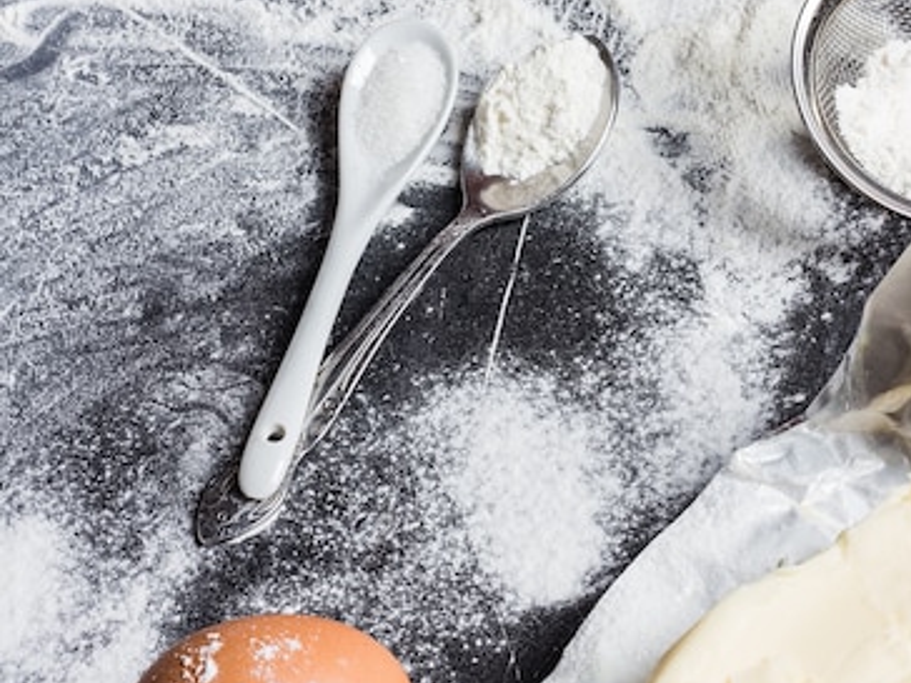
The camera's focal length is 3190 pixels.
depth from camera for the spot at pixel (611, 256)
653mm
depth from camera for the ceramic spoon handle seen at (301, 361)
637mm
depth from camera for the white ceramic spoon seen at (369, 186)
664mm
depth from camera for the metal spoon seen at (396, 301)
648mm
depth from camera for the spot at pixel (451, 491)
627mm
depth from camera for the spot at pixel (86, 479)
635mm
